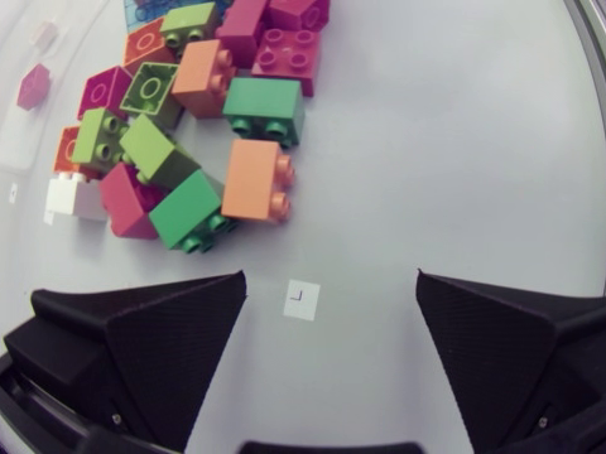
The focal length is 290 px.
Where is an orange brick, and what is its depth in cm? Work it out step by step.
Pixel: (255, 178)
Edges: (254, 220), (265, 141)
Size in the image = sqrt((265 - 254)^2 + (220 - 141)^2) = 80 px
Real size: about 3.2 cm
Depth = focal length * real size / size in the image = 290 * 3.2 / 80 = 11.6 cm
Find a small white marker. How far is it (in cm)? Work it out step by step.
Pixel: (301, 299)
Edges: (285, 297), (317, 303)
Size in the image = sqrt((317 - 285)^2 + (303 - 297)^2) = 33 px
Real size: about 1.6 cm
Depth = focal length * real size / size in the image = 290 * 1.6 / 33 = 14.1 cm
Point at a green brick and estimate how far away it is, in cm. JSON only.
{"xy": [184, 213], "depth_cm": 10.6}
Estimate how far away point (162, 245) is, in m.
0.134
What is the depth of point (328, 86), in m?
0.148
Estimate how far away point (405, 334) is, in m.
0.130
